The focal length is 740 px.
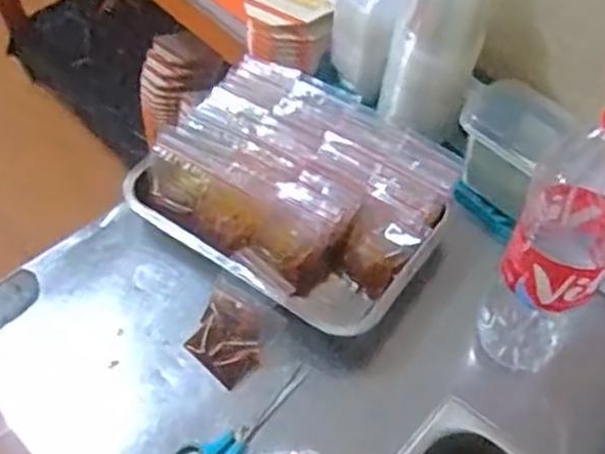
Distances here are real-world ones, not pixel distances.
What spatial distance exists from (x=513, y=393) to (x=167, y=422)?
13.19 inches

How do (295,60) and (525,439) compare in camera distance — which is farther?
(295,60)

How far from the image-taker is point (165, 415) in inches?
27.43

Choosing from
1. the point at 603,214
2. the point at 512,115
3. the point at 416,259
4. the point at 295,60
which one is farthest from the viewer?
the point at 295,60

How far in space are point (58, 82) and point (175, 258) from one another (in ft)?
4.920

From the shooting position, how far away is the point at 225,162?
77.8cm

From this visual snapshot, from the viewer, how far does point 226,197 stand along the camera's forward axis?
766 mm

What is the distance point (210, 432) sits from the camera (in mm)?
682

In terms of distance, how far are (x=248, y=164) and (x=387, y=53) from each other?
0.207 meters

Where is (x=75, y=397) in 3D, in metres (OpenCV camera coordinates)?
(-0.222, 0.167, 0.721)

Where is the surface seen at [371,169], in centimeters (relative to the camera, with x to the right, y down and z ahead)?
(7.0, -5.8, 76.2)

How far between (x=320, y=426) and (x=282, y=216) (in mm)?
210

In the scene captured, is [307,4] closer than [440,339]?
No

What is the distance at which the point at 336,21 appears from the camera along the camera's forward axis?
2.814ft

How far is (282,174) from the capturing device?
2.512ft

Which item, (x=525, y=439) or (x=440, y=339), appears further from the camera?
(x=440, y=339)

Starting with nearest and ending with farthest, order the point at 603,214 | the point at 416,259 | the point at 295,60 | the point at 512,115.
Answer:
the point at 603,214 → the point at 416,259 → the point at 512,115 → the point at 295,60

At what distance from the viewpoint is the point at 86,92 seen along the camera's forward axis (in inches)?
82.65

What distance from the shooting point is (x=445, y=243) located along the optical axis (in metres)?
0.814

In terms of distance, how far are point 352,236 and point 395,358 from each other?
13.2 centimetres

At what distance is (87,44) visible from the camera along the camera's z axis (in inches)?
80.40

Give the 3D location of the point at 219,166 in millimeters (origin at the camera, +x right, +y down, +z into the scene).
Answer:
(-86, -61, 774)

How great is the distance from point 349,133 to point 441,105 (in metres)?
0.109
